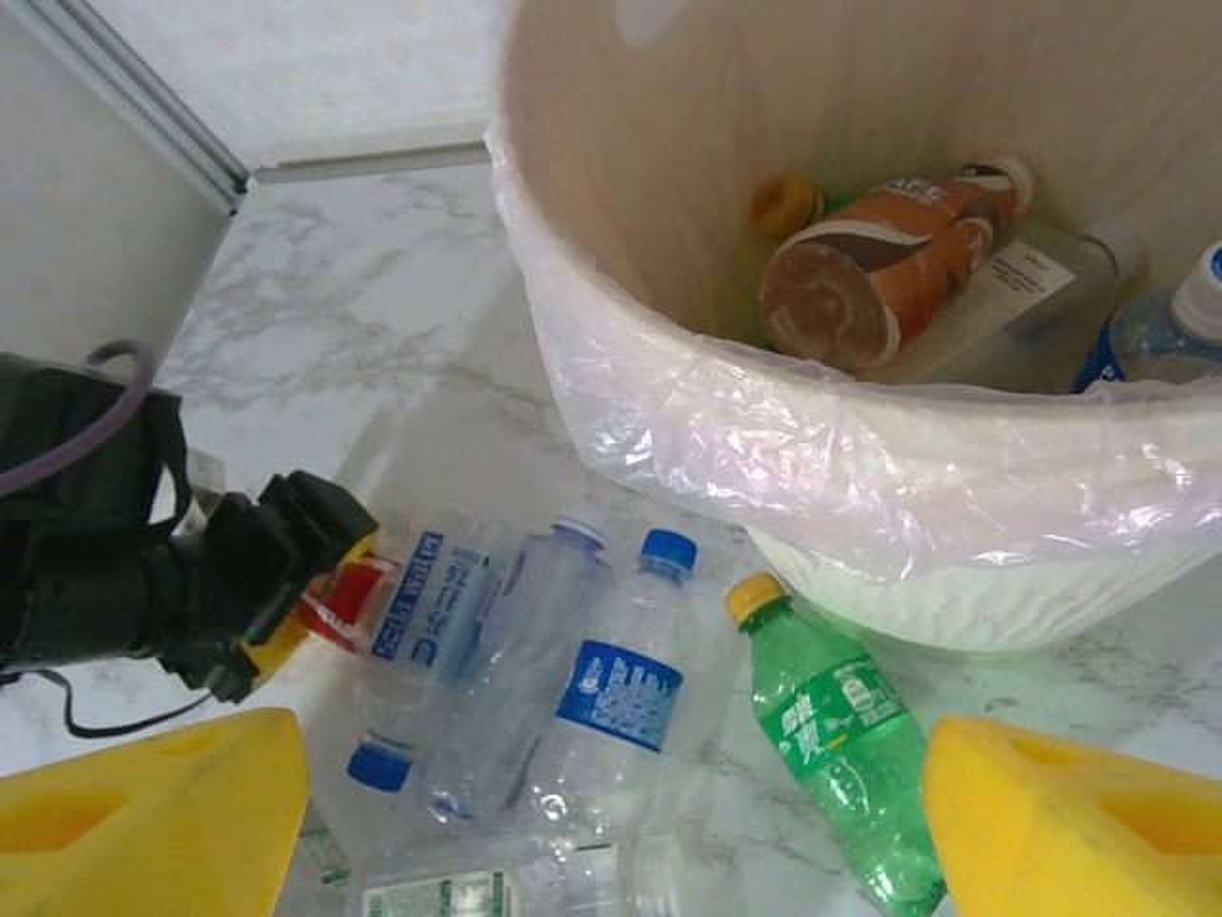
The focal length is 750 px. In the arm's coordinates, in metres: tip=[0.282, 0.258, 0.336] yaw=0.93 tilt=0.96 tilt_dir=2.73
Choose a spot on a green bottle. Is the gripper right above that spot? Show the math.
Green bottle: at (829, 711)
Where the gripper would land: (826, 841)
Gap right in the picture ≈ 0.012 m
Gap up in the picture ≈ 0.049 m
Picture right, in the arm's axes = (cos(yaw), sin(yaw)) = (cos(0.93), sin(0.93)) = (0.598, 0.802)
Picture up, in the arm's axes = (-sin(yaw), cos(yaw)) = (-0.802, 0.598)
Move = gap right × picture right + gap up × picture up = 0.012 × (0.598, 0.802) + 0.049 × (-0.802, 0.598) = (-0.032, 0.039) m
New position = tip + move = (0.282, 0.258) + (-0.032, 0.039) = (0.250, 0.297) m
Length of the move = √((-0.032)² + 0.039²) = 0.050 m
Lined up (within 0.02 m)? 0.050 ≥ 0.02, so no
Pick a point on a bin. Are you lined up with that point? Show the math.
Bin: at (974, 520)
Where the gripper would land: (826, 841)
Gap right in the picture ≈ 0.052 m
Gap up in the picture ≈ 0.040 m
Picture right, in the arm's axes = (cos(yaw), sin(yaw)) = (cos(0.93), sin(0.93)) = (0.598, 0.802)
Picture up, in the arm's axes = (-sin(yaw), cos(yaw)) = (-0.802, 0.598)
Move = gap right × picture right + gap up × picture up = 0.052 × (0.598, 0.802) + 0.040 × (-0.802, 0.598) = (-0.001, 0.066) m
New position = tip + move = (0.282, 0.258) + (-0.001, 0.066) = (0.281, 0.324) m
Length of the move = √((-0.001)² + 0.066²) = 0.066 m
Lined up (within 0.02 m)? 0.066 ≥ 0.02, so no
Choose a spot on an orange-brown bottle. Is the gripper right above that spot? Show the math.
Orange-brown bottle: at (867, 276)
Where the gripper would land: (826, 841)
Gap right in the picture ≈ 0.052 m
Gap up in the picture ≈ 0.173 m
Picture right, in the arm's axes = (cos(yaw), sin(yaw)) = (cos(0.93), sin(0.93)) = (0.598, 0.802)
Picture up, in the arm's axes = (-sin(yaw), cos(yaw)) = (-0.802, 0.598)
Move = gap right × picture right + gap up × picture up = 0.052 × (0.598, 0.802) + 0.173 × (-0.802, 0.598) = (-0.108, 0.145) m
New position = tip + move = (0.282, 0.258) + (-0.108, 0.145) = (0.174, 0.403) m
Length of the move = √((-0.108)² + 0.145²) = 0.181 m
Lined up (within 0.02 m)? 0.181 ≥ 0.02, so no
